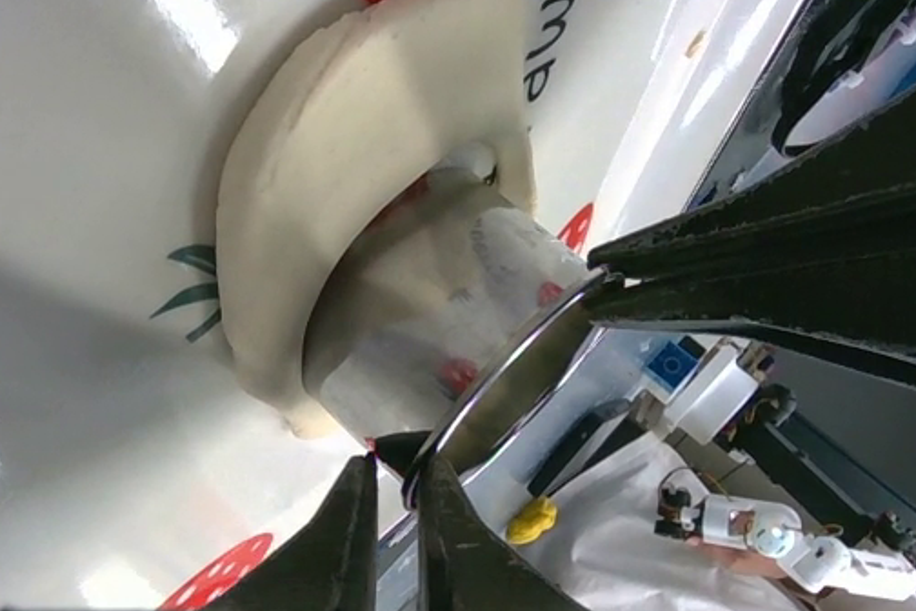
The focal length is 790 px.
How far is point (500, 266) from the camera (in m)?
0.136
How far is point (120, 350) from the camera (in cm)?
10.9
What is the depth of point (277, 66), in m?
0.094
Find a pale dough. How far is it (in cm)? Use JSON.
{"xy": [397, 88], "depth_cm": 10.5}
